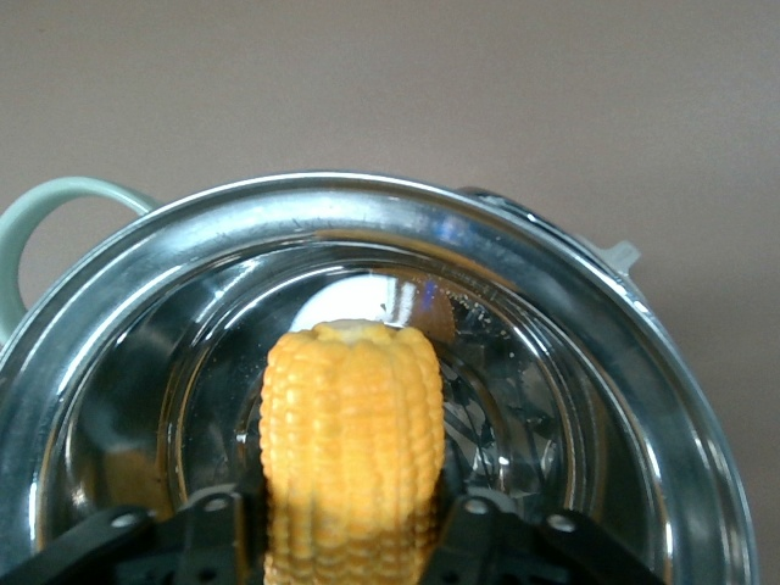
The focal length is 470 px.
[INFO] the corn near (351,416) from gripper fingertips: 2 inches
